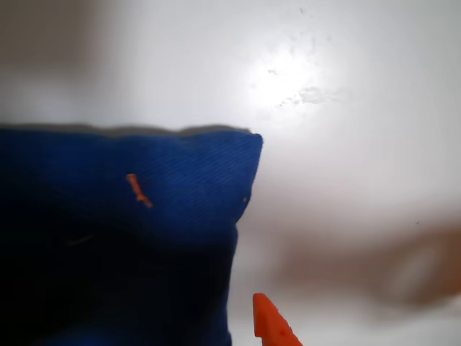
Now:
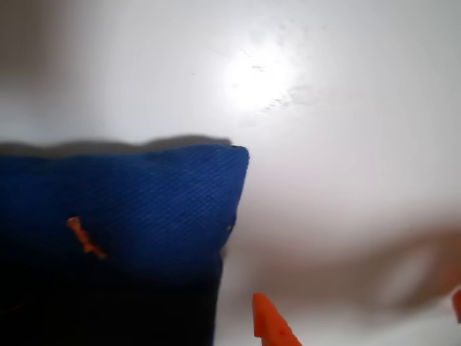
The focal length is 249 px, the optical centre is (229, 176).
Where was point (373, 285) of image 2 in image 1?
[379, 277]
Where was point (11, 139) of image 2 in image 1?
[78, 122]
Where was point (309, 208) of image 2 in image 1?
[317, 198]
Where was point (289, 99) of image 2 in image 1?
[299, 98]
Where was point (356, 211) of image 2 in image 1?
[363, 204]
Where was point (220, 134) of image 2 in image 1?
[241, 125]
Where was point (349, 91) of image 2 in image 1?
[354, 93]
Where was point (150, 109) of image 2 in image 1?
[184, 103]
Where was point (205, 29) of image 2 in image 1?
[231, 40]
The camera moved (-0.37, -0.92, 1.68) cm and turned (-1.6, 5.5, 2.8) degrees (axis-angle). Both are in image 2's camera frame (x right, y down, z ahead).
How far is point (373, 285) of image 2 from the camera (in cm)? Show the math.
In image 1: (379, 277)
Lens distortion: small
Corrected for the turn = (379, 277) rotated by (1.6, -5.5, -2.8) degrees = (351, 258)
Parallax in y = 258 - 285 = -27 px
Pixels from centre = 258 - 176 = 82 px
Depth = (focal length * move down - pixels from centre * move ahead) / parallax = (249 * (-0.92) - 82 * 1.68) / (-27) = (-229.08 - 137.76) / (-27) = -366.84 / (-27) = 13.6 cm
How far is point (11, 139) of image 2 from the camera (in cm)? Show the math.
In image 1: (78, 122)
Lens distortion: small
Corrected for the turn = (78, 122) rotated by (1.6, -5.5, -2.8) degrees = (39, 119)
Parallax in x = 39 - 11 = 28 px
Pixels from centre = 39 - 229 = -190 px
Depth = (focal length * move right - pixels from centre * move ahead) / parallax = (249 * (-0.37) - (-190) * 1.68) / 28 = (-92.13 - (-319.2)) / 28 = 227.07 / 28 = 8.1 cm
